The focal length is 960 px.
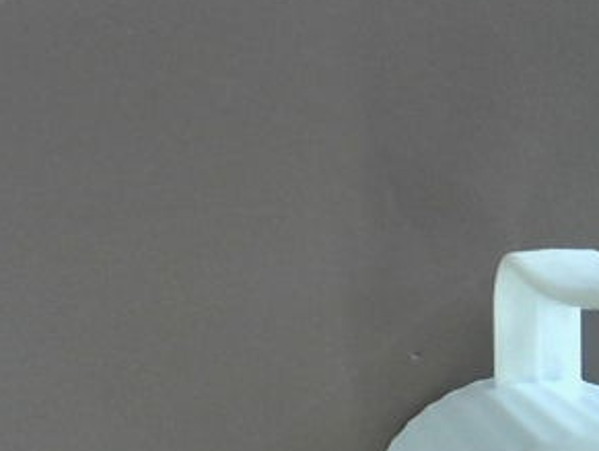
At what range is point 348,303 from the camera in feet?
0.694

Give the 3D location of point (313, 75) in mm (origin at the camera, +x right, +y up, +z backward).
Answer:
(3, 32, -208)

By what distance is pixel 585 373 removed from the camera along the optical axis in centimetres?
21.5

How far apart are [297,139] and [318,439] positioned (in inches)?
2.64

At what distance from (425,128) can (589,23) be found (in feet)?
0.138

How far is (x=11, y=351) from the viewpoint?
208 millimetres

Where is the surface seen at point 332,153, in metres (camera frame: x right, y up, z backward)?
(0.007, 0.016, -0.209)

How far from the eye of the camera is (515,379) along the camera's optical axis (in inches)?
7.97

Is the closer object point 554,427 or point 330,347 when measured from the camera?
point 554,427

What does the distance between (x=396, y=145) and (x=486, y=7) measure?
0.035 metres

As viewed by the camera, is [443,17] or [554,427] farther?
[443,17]

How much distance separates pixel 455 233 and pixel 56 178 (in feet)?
0.287

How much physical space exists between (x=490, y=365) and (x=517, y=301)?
1.8cm

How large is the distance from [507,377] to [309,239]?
52 millimetres

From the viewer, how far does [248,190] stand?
20.9 centimetres

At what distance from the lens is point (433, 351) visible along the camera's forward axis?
0.213 meters

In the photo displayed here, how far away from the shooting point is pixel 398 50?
0.209m

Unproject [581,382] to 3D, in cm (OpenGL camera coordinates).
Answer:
(6.1, -3.4, -20.5)

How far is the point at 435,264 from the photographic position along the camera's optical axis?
0.212 metres

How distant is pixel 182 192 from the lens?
0.683 ft
